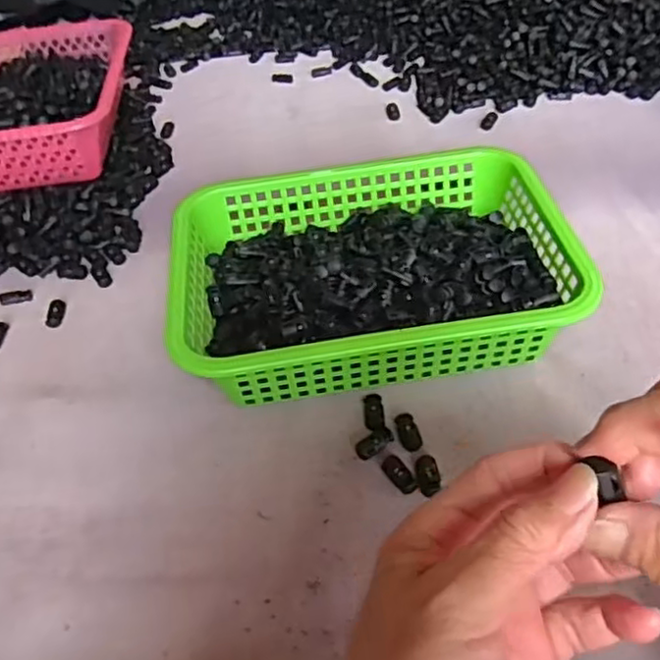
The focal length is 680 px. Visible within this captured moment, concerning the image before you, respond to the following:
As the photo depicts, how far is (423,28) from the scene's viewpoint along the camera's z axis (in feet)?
3.115

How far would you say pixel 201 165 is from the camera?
784mm

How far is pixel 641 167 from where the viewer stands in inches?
27.29

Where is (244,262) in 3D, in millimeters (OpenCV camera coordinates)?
(-71, -56, 565)

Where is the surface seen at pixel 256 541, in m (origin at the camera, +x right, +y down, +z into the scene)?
(-0.046, 0.135, 0.434)

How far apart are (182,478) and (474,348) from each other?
22.5 centimetres

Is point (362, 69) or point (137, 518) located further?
point (362, 69)

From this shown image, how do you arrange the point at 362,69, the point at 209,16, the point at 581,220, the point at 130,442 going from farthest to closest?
the point at 209,16
the point at 362,69
the point at 581,220
the point at 130,442

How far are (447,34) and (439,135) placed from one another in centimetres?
22.7

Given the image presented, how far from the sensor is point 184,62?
984mm

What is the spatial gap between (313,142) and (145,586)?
1.838 feet

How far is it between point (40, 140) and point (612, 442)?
62.7 cm

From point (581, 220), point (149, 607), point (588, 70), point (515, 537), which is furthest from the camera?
point (588, 70)

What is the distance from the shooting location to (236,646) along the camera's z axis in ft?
1.271

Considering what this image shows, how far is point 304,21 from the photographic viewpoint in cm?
105.0

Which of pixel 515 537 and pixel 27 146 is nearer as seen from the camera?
pixel 515 537

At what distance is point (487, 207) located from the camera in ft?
1.974

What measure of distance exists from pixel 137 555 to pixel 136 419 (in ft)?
0.368

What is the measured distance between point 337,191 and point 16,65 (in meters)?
0.517

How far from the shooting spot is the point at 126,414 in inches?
20.50

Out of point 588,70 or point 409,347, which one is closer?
point 409,347

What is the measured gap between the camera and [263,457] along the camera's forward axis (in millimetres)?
478

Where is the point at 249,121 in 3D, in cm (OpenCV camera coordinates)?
(-10.1, -26.5, 85.8)
